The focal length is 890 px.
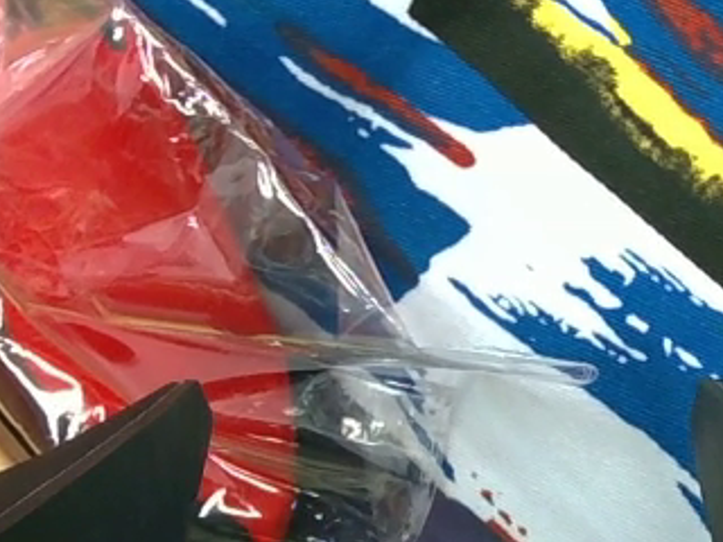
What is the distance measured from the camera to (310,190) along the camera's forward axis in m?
0.195

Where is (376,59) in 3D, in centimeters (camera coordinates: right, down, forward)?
(0.3, -4.4, 18.7)

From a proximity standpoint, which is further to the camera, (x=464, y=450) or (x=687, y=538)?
(x=464, y=450)

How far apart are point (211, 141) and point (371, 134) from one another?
0.110 ft

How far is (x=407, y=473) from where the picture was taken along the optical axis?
0.198 meters

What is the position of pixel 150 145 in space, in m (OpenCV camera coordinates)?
(-0.043, -0.026, 0.190)

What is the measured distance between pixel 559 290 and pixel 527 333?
11mm

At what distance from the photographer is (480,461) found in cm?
18.1

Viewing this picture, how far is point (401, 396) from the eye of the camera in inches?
7.60

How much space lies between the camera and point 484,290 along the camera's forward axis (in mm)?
186

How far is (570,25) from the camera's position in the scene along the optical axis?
18.1 cm

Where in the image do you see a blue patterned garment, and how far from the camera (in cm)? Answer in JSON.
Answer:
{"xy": [701, 77], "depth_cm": 17.6}

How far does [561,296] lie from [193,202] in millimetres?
79

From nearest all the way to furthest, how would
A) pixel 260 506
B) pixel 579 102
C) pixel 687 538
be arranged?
pixel 687 538, pixel 579 102, pixel 260 506

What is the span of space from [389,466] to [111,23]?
109 mm

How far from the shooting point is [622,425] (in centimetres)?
16.7

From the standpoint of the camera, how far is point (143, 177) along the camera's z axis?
0.193 meters

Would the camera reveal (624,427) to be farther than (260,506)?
No
